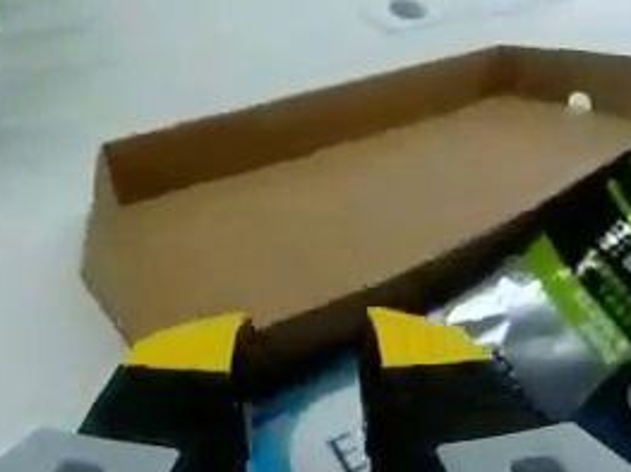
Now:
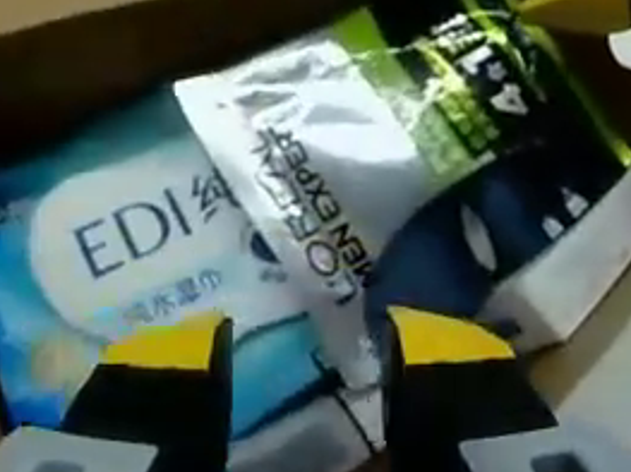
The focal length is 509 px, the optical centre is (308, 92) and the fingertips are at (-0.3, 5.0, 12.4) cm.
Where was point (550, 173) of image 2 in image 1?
out of view
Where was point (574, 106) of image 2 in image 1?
out of view
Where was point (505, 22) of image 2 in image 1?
out of view
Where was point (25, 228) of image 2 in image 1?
[285, 441]
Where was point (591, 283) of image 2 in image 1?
out of view
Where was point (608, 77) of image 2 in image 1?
out of view
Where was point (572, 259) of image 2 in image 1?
out of view
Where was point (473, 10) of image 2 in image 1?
[629, 214]
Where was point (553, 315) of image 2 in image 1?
out of view
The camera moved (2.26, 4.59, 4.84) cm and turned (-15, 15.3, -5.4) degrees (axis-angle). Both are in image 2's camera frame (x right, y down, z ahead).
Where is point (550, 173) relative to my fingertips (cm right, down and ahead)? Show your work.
Same point in image 1: out of view, so can't triangulate
Estimated depth ≈ 18.2 cm
Right of the camera ≈ 9.5 cm
Down from the camera ≈ 3.2 cm
From the fingertips = (right, down, depth) - fingertips = (9.5, 3.2, 18.2) - (-0.3, 5.0, 12.4) = (9.8, -1.8, 5.8) cm
If I closed now, would that point be between the fingertips? no
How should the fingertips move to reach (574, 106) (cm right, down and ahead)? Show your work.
Same point in image 1: out of view, so can't triangulate
Estimated depth ≈ 20.1 cm
Right of the camera ≈ 11.6 cm
Down from the camera ≈ 0.6 cm
From the fingertips = (right, down, depth) - fingertips = (11.6, 0.6, 20.1) - (-0.3, 5.0, 12.4) = (11.9, -4.4, 7.7) cm
If I closed now, would that point be between the fingertips? no
